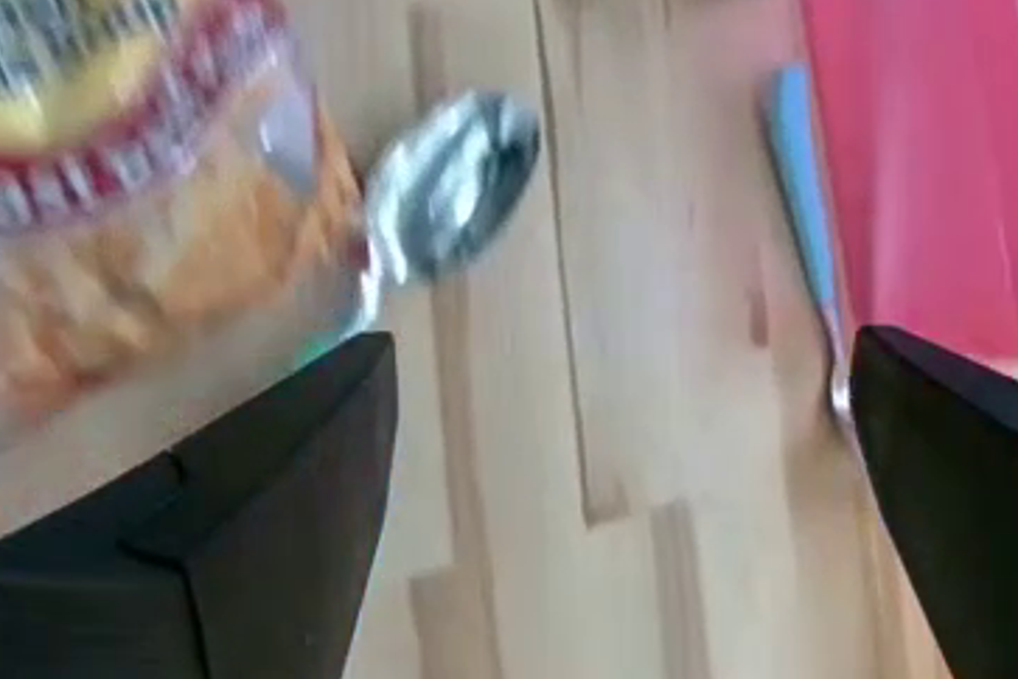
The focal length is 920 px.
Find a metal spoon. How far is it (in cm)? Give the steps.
Pixel: (447, 186)
Edge pixels: (367, 186), (452, 272)
Size in pixels = √((452 − 367)² + (272 − 186)²) = 121 px
True size ≈ 3.3 cm
Depth = focal length × true size / size in pixels = 920 × 3.3 / 121 = 25.1 cm
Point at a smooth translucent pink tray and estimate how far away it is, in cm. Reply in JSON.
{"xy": [1013, 60], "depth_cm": 44.6}
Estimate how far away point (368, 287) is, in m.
0.240
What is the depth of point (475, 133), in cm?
24.2
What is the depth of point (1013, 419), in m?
0.084
